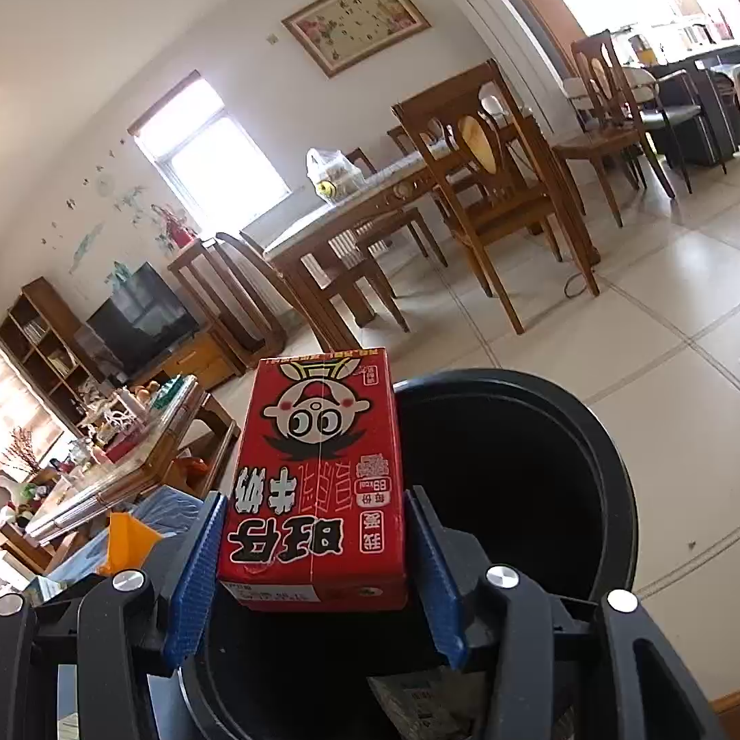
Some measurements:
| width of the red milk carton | 5.1 cm. |
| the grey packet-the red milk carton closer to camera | The red milk carton. |
